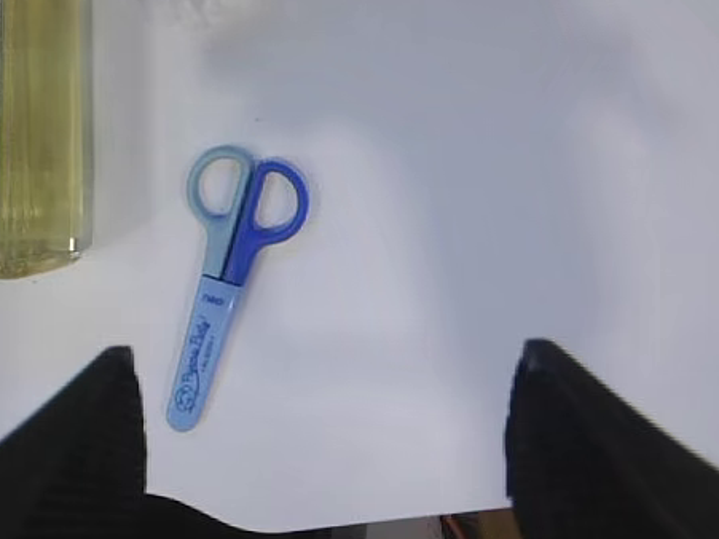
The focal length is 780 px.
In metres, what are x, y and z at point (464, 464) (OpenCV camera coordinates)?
(0.044, 0.081, 0.337)

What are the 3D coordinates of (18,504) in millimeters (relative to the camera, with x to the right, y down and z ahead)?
(-33, 23, 78)

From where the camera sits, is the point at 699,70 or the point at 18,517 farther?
the point at 699,70

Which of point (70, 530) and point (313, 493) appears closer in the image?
point (70, 530)

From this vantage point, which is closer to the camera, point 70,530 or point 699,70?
point 70,530

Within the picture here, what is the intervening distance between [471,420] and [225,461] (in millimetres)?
108

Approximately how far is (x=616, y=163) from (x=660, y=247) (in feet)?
0.124

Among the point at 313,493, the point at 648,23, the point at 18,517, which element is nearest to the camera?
the point at 18,517

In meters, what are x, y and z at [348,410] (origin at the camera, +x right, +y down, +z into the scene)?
(-0.005, 0.060, 0.339)

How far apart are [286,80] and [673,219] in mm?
165

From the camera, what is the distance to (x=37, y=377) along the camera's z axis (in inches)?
13.83

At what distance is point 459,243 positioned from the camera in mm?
324

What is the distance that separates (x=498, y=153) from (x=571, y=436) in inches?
9.16

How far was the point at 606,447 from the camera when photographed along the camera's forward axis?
0.294 ft

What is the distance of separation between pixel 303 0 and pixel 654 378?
0.209 m

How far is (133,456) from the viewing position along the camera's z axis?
0.370 ft

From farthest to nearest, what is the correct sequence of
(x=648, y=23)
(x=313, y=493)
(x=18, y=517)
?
1. (x=313, y=493)
2. (x=648, y=23)
3. (x=18, y=517)

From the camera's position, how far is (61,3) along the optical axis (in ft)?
0.984

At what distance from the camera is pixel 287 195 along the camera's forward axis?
32.8 cm

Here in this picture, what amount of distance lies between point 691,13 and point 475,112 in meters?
0.089

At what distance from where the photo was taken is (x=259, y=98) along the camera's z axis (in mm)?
325

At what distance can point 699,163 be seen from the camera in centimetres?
31.0

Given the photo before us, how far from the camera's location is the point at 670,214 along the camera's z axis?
31.4cm
